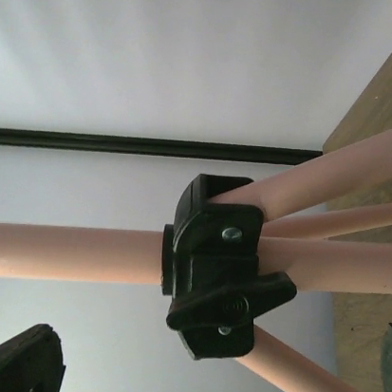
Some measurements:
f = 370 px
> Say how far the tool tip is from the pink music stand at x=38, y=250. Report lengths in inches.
2.6 inches, roughly.
